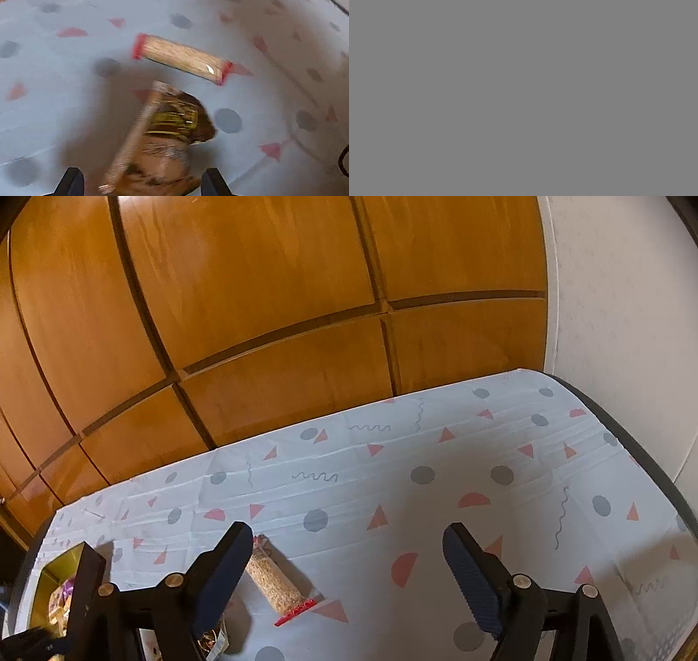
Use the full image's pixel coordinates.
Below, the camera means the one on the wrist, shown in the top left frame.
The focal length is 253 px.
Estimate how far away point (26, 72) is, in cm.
26.8
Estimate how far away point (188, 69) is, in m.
0.27
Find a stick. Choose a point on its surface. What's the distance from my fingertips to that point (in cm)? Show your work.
Where the fingertips would meet: at (141, 170), depth: about 13.1 cm
Stick: at (183, 59), depth: about 27.1 cm
Forward = object depth - fingertip depth = 27.1 - 13.1 = 14.0 cm
Right of the fingertips: about 4.5 cm
Down from the fingertips: about -8.4 cm
Distance = sqrt(forward^2 + right^2 + down^2) = sqrt(14.0^2 + 4.5^2 + (-8.4)^2) = 16.9 cm
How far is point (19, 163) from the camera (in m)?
0.20
